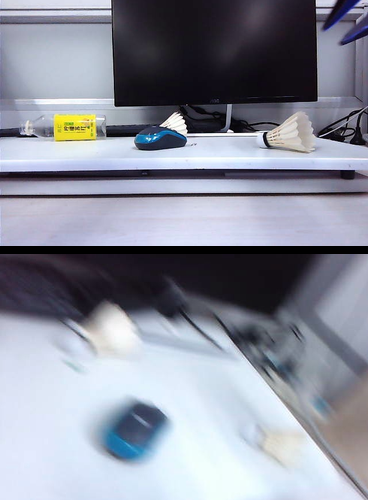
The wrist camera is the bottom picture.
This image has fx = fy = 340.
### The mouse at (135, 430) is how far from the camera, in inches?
13.7 inches

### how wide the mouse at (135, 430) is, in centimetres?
4.7 centimetres

